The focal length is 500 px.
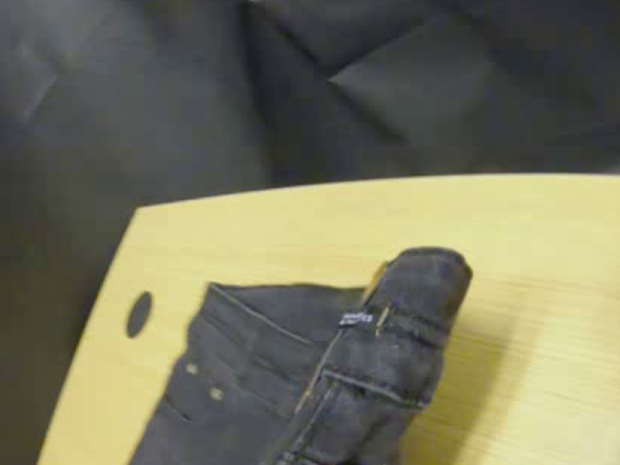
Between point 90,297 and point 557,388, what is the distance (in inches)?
21.38

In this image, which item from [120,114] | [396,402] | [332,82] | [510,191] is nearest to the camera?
[396,402]

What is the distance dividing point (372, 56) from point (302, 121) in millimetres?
170

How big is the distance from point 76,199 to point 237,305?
1.145 feet

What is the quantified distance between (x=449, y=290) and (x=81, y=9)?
632mm

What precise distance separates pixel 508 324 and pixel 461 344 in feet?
0.086

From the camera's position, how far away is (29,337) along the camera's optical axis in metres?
0.500

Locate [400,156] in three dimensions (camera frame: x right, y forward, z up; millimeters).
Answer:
(164, 869, 160)

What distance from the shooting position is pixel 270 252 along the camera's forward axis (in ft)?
1.195

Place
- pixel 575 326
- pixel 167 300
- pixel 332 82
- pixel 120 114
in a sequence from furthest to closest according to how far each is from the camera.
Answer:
pixel 332 82, pixel 120 114, pixel 167 300, pixel 575 326

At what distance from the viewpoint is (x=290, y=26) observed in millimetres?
708

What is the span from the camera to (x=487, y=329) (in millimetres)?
221

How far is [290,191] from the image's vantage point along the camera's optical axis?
38.8cm

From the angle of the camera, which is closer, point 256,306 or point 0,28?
point 256,306

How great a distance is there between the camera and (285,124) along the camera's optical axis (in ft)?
2.346

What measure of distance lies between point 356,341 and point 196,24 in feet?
2.056

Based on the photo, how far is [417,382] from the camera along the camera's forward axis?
0.134 metres

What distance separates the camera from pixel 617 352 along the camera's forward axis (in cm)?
17.5

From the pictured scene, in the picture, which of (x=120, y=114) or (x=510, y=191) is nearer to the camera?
(x=510, y=191)

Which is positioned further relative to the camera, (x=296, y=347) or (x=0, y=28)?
(x=0, y=28)

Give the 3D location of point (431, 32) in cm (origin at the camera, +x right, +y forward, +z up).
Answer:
(19.0, 68.1, 35.7)

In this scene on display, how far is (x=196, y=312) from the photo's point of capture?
36.8 centimetres

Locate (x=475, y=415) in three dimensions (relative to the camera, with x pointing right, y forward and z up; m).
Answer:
(0.079, 0.201, -0.090)
